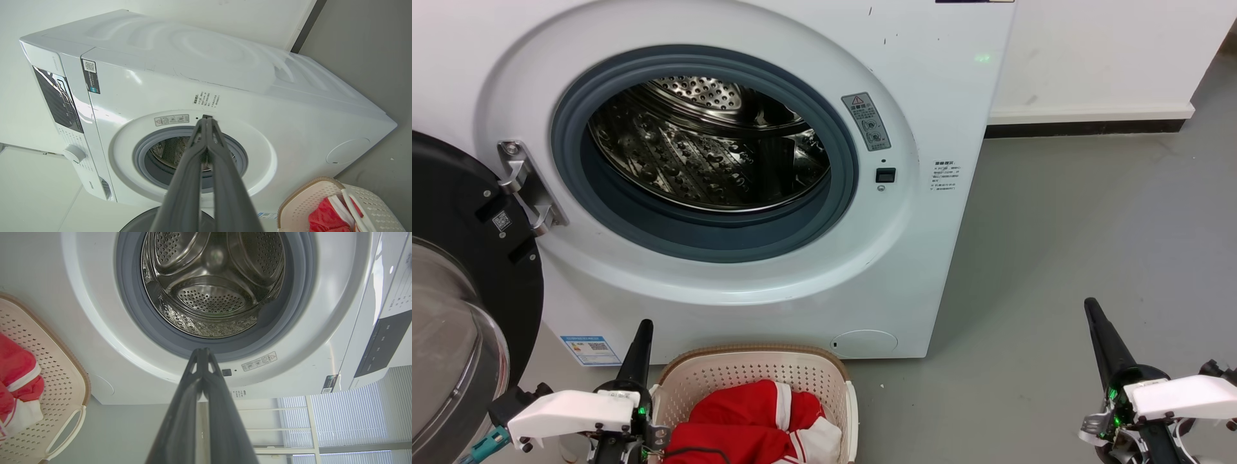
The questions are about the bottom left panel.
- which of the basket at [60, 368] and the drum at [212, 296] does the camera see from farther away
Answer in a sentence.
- That's the drum.
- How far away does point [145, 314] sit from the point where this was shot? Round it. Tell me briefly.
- Estimated at 34 centimeters.
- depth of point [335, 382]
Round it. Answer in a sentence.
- I'd say 36 centimeters.
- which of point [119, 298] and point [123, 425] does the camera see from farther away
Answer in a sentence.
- Point [123, 425] is the more distant one.
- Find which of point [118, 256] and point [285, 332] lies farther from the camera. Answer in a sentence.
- Point [285, 332], it's more distant.
